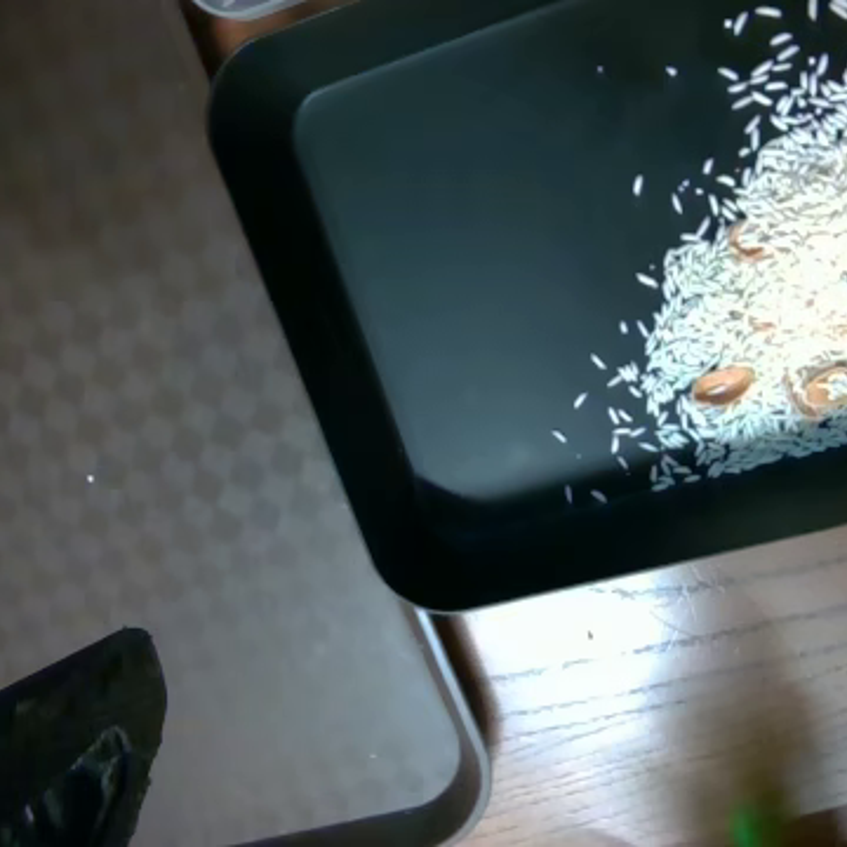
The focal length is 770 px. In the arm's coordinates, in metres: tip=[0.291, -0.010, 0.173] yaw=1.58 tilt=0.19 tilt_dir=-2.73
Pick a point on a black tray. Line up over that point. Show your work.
Black tray: at (438, 128)
Spot straight below the gripper: (571, 388)
Gap right in the image ≈ -0.044 m
Gap up in the image ≈ 0.087 m
Image right, in the arm's axes = (cos(yaw), sin(yaw)) = (cos(1.58), sin(1.58)) = (-0.009, 1.000)
Image up, in the arm's axes = (-sin(yaw), cos(yaw)) = (-1.000, -0.009)
Move = gap right × image right + gap up × image up = -0.044 × (-0.009, 1.000) + 0.087 × (-1.000, -0.009) = (-0.087, -0.045) m
Target = tip + move = (0.291, -0.010) + (-0.087, -0.045) = (0.204, -0.055) m
Length of the move = √((-0.087)² + (-0.045)²) = 0.098 m
Already lined up (within 0.02 m)? 0.098 ≥ 0.02, so no
